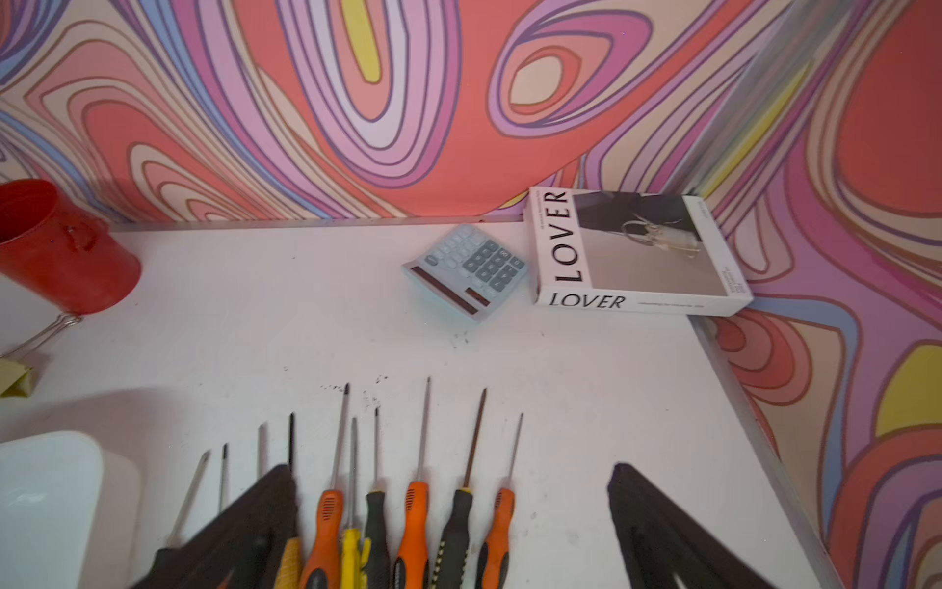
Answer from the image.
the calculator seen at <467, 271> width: 13 cm
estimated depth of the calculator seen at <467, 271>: 44 cm
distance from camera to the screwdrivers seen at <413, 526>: 29 cm
